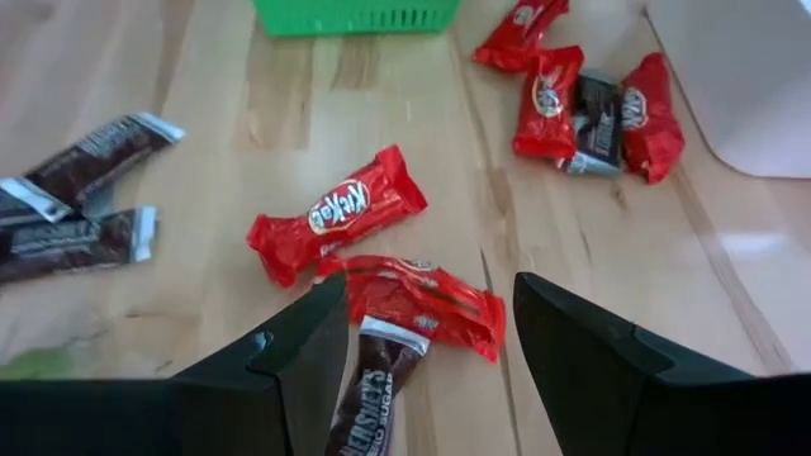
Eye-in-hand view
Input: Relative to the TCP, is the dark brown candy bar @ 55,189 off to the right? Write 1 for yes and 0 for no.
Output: 0
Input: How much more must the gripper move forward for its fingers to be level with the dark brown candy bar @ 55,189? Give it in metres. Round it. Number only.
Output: 0.09
